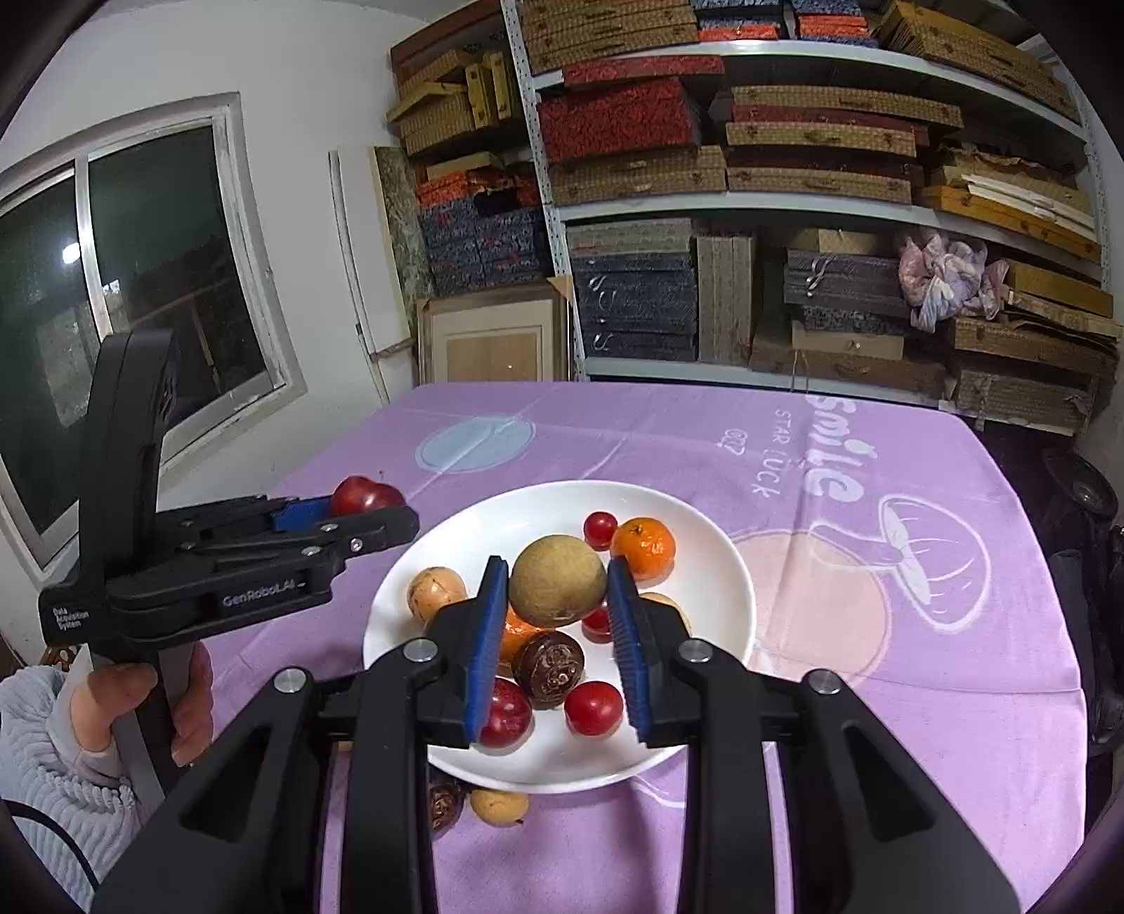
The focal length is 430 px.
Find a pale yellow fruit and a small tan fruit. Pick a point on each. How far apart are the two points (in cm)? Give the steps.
Pale yellow fruit: pixel (501, 807), depth ≈ 16.4 cm
Small tan fruit: pixel (556, 588), depth ≈ 11.5 cm
Difference across the image ≈ 14.0 cm
Depth difference = 16.4 − 11.5 = 4.9 cm
Straight-line distance = √(difference across the image² + depth difference²) = √(14.0² + 4.9²) = 14.8 cm
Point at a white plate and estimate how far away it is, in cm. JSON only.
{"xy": [708, 582], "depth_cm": 27.6}
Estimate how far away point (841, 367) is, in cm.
100.4
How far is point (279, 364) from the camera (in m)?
1.262
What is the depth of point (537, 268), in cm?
140.6
